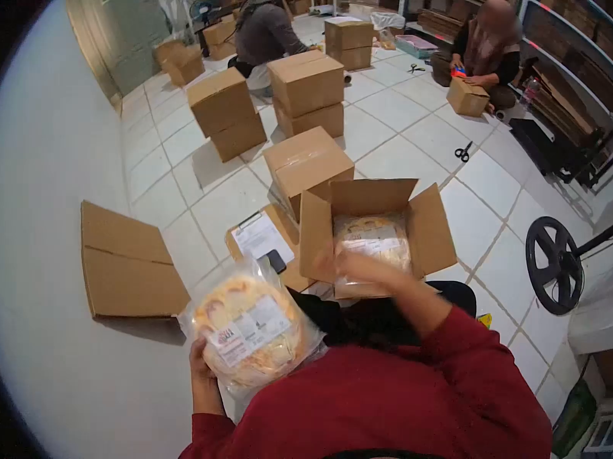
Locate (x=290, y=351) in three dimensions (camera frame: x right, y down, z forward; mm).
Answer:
(-32, 211, 371)

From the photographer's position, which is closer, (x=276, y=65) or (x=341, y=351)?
(x=341, y=351)

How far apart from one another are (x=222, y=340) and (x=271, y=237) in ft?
1.467

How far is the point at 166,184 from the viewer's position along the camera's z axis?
947mm

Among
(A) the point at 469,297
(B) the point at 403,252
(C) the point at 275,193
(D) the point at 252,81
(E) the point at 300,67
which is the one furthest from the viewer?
(D) the point at 252,81

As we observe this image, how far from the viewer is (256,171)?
92.0 centimetres

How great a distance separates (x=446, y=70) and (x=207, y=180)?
1471mm

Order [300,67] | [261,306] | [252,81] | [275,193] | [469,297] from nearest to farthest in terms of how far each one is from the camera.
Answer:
[261,306] → [469,297] → [300,67] → [275,193] → [252,81]

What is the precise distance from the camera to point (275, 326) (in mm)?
384

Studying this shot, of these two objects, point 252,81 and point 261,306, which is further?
point 252,81

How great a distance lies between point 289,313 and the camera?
15.54 inches

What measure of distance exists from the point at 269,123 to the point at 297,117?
272 millimetres

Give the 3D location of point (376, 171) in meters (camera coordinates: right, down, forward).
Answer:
(0.273, -0.232, 0.884)

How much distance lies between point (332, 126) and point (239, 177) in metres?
0.420

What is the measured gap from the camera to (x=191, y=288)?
0.731 metres

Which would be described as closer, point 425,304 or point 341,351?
point 425,304

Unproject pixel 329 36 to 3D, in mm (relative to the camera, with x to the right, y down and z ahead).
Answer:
(97, -1111, 1011)

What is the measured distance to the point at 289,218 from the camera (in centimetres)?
80.7

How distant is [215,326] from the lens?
0.382 meters

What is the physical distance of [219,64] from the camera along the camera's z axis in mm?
1562

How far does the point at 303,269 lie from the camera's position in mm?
490

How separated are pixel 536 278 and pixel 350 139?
3.182 ft

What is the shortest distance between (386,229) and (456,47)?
145.9 centimetres
